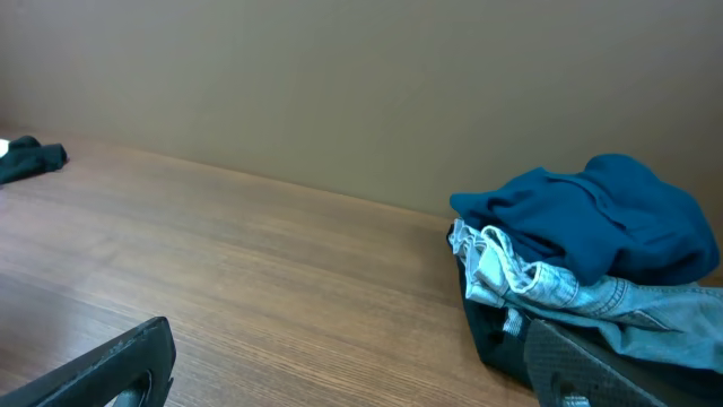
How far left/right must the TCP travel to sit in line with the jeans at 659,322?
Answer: right 27.2 cm
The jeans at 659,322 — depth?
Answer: about 32.8 cm
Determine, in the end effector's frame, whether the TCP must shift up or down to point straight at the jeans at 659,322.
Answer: down
